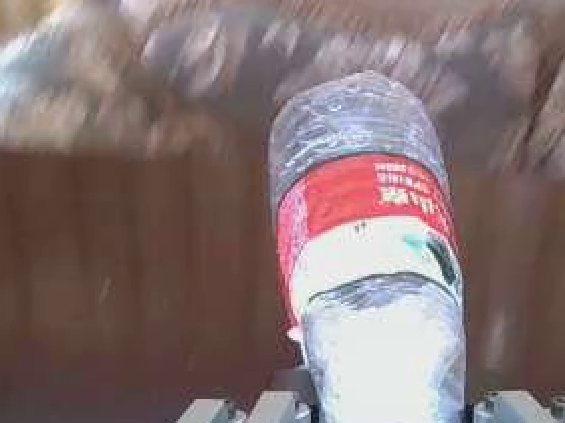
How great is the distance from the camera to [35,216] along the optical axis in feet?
1.262

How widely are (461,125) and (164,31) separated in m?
0.524

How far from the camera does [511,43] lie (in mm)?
1340

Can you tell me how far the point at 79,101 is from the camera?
1.173 m

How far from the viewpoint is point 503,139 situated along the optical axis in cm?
135.4

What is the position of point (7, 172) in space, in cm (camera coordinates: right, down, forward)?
(-14.2, -2.1, 42.3)

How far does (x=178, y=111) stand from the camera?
4.405 ft

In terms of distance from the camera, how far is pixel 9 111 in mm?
1066

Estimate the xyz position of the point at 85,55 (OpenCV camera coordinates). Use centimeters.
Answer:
(-31.2, -25.1, 129.5)

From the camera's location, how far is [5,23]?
2.200m

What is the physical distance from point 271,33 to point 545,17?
493 millimetres

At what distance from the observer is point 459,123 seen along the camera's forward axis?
1.338 m

